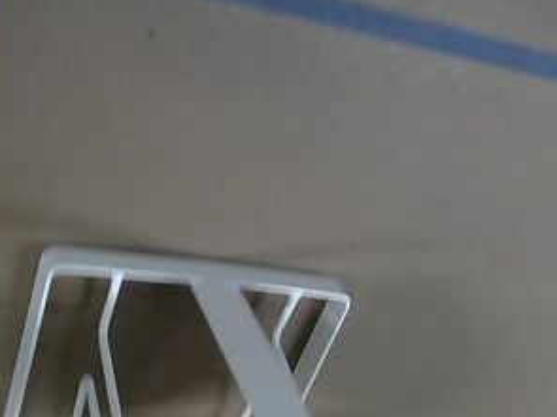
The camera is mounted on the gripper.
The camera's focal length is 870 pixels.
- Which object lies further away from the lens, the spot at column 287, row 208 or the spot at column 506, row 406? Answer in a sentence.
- Of the spot at column 287, row 208 and the spot at column 506, row 406, the one farther from the camera is the spot at column 506, row 406.
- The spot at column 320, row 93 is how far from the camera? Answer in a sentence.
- The spot at column 320, row 93 appears at a camera distance of 32.8 cm.
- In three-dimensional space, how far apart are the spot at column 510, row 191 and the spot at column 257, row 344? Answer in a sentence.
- From the spot at column 510, row 191 to the spot at column 257, row 344 it is 14.4 cm.
